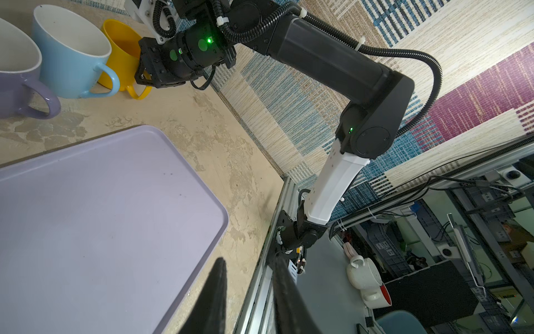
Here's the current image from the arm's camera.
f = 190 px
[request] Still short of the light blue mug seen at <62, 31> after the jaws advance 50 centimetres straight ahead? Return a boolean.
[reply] false
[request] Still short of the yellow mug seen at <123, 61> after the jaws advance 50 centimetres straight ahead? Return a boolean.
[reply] false
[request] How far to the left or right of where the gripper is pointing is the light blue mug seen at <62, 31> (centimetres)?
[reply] left by 29.8 centimetres
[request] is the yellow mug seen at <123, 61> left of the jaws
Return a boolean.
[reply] true
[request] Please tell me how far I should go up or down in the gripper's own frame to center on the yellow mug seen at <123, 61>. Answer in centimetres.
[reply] up by 8.6 centimetres
